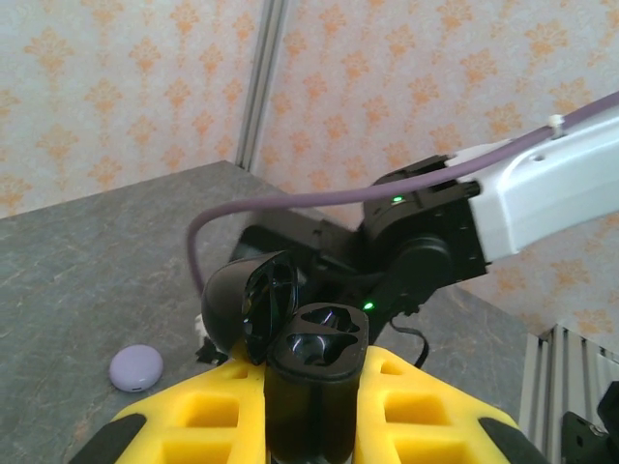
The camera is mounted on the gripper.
Operator: Quick one: depth of pixel (609, 194)?
a) 20.7 centimetres b) 29.7 centimetres c) 10.0 centimetres d) 14.4 centimetres
Robot: a
Operator: What distance is pixel (301, 391) from the camera at?
a) 15.5 centimetres b) 7.1 centimetres c) 3.3 centimetres d) 1.5 centimetres
Robot: b
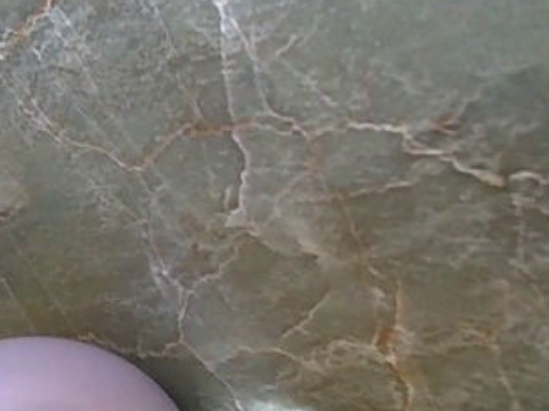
Operator: Quick one: depth of pixel (387, 341)?
a) 8.4 centimetres b) 5.3 centimetres
Robot: a
Operator: What distance is pixel (451, 323) from the camera at?
a) 4.0 centimetres b) 7.9 centimetres
Robot: b
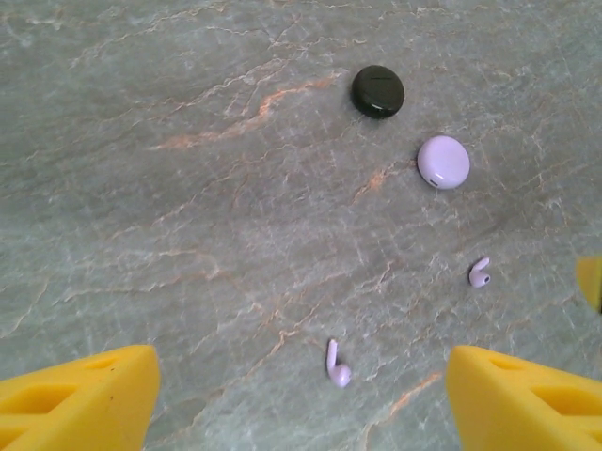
Operator: Quick one: depth of pixel (232, 301)?
a) 43.3 centimetres b) 26.4 centimetres
Robot: b
Operator: What distance is pixel (430, 318) from the camera at?
a) 55.1 centimetres b) 30.8 centimetres
Robot: b
